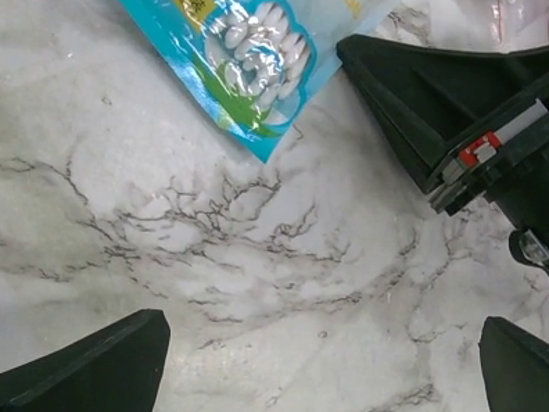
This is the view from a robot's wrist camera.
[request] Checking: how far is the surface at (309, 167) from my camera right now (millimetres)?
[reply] Depth: 279 millimetres.
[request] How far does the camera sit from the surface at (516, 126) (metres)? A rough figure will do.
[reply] Approximately 0.23 metres.
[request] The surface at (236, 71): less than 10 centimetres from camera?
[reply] no
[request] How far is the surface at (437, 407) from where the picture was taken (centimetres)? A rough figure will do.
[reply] Its depth is about 34 centimetres.
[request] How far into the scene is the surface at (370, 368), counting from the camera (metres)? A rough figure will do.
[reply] Depth: 0.31 metres.
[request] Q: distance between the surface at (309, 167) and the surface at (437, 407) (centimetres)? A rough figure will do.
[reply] Just about 19 centimetres.
